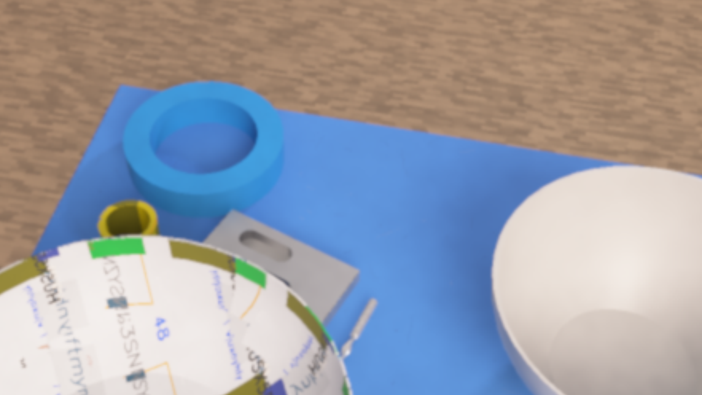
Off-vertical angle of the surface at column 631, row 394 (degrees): 90
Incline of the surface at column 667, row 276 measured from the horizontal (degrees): 49
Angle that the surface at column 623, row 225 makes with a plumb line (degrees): 30
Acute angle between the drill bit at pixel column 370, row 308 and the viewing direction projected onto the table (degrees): 22
